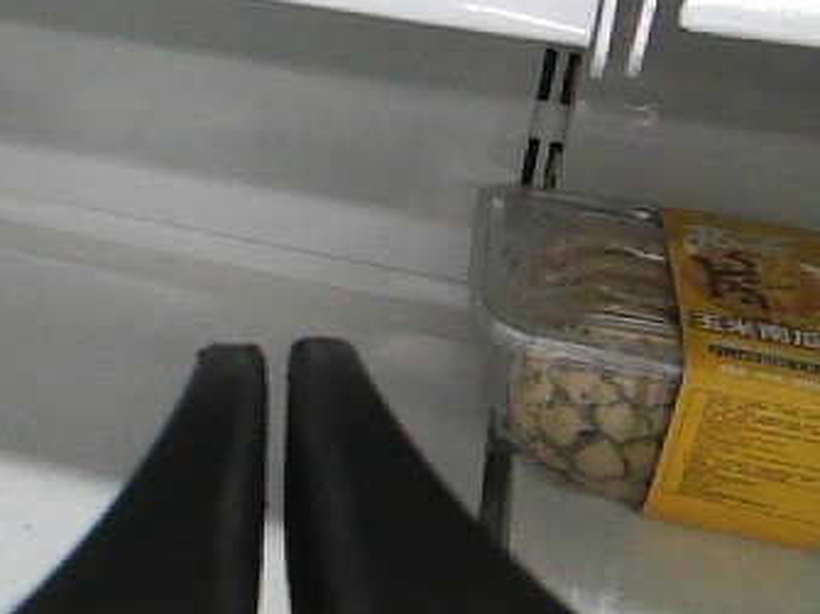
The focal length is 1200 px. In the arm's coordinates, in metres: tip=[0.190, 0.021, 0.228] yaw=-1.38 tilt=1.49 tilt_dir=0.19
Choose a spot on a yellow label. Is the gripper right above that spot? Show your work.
Yellow label: at (750, 392)
Where the gripper would land: below the image
Gap right in the image ≈ 0.202 m
Gap up in the image ≈ 0.280 m
Image right, in the arm's axes = (cos(yaw), sin(yaw)) = (cos(-1.38), sin(-1.38)) = (0.190, -0.982)
Image up, in the arm's axes = (-sin(yaw), cos(yaw)) = (0.982, 0.190)
Move = gap right × image right + gap up × image up = 0.202 × (0.190, -0.982) + 0.280 × (0.982, 0.190) = (0.313, -0.145) m
New position = tip + move = (0.190, 0.021) + (0.313, -0.145) = (0.503, -0.124) m
Distance to move = √(0.313² + (-0.145)²) = 0.345 m
Lined up (within 0.02 m)? 0.345 ≥ 0.02, so no
